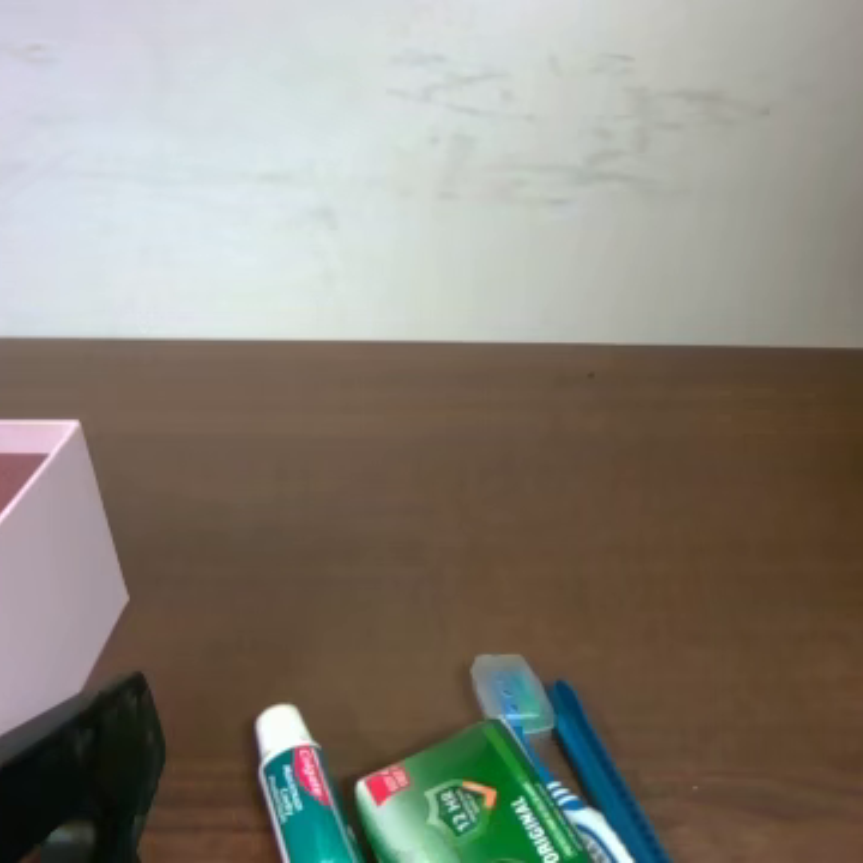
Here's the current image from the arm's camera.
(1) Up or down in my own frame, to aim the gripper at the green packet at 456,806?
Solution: Down.
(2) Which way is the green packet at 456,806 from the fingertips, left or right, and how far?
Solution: 2.4 cm to the left.
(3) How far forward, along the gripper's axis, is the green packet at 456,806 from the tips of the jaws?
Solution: 9.6 cm.
